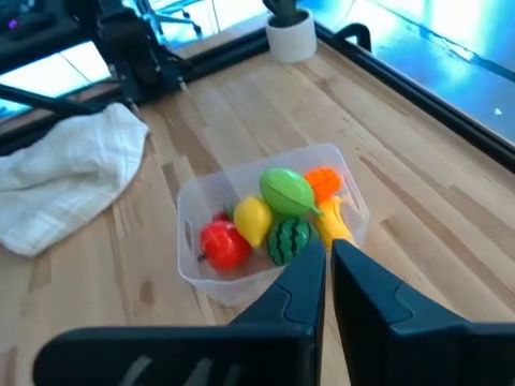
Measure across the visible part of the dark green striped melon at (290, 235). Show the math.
Physical size ≈ 5.6 cm
Endpoints: (269, 256), (307, 221)
Apparent size = sqrt((307 - 269)^2 + (256 - 221)^2) = 52 px
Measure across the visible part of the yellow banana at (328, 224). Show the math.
Physical size ≈ 3.1 cm
Endpoints: (317, 228), (342, 220)
Apparent size = sqrt((342 - 317)^2 + (228 - 220)^2) = 26 px
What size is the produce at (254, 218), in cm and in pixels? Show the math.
Physical size ≈ 4.3 cm
Endpoints: (240, 233), (267, 206)
Apparent size = sqrt((267 - 240)^2 + (233 - 206)^2) = 38 px
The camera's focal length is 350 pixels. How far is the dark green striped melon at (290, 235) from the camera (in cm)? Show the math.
Depth = focal length * physical size / apparent size = 350 * 5.6 / 52 = 37.7 cm
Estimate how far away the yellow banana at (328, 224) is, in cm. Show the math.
Depth = focal length * physical size / apparent size = 350 * 3.1 / 26 = 41.7 cm
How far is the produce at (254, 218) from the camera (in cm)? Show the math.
Depth = focal length * physical size / apparent size = 350 * 4.3 / 38 = 39.6 cm
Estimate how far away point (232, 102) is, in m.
0.69
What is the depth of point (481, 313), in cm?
34.2
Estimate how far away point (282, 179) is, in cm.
38.9
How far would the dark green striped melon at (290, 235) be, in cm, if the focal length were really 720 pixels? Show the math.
Depth = focal length * physical size / apparent size = 720 * 5.6 / 52 = 77.5 cm
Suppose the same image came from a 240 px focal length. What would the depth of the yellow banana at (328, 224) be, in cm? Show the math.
Depth = focal length * physical size / apparent size = 240 * 3.1 / 26 = 28.6 cm
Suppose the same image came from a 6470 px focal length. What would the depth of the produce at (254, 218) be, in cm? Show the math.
Depth = focal length * physical size / apparent size = 6470 * 4.3 / 38 = 732.1 cm
